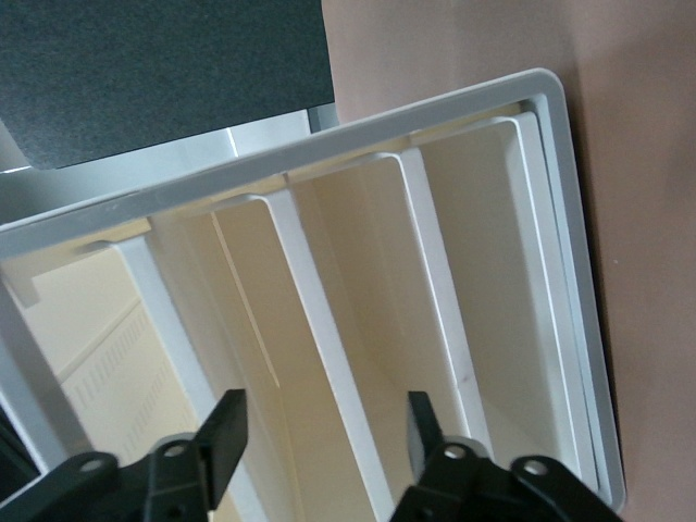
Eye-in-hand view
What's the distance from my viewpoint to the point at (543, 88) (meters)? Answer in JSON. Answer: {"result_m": 0.209}
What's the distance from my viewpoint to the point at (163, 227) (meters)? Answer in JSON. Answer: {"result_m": 0.199}
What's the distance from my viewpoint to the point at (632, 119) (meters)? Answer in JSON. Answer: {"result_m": 0.191}
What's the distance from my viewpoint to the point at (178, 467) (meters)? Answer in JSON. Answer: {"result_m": 0.108}
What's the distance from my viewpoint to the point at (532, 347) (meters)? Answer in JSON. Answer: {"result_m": 0.282}
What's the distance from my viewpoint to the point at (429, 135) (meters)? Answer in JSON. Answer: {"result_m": 0.208}
